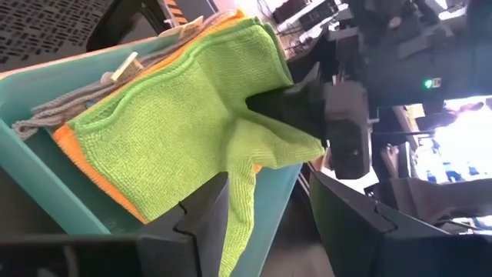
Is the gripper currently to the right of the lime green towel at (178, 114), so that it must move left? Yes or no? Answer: yes
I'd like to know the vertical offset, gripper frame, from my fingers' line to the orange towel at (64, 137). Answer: 0.5 inches up in the wrist view.
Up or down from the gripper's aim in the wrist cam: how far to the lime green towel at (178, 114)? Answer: Move 0.4 inches up.
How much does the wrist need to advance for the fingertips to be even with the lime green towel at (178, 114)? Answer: Roughly 3.3 inches.
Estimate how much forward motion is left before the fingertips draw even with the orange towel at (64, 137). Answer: Around 1.1 inches forward.
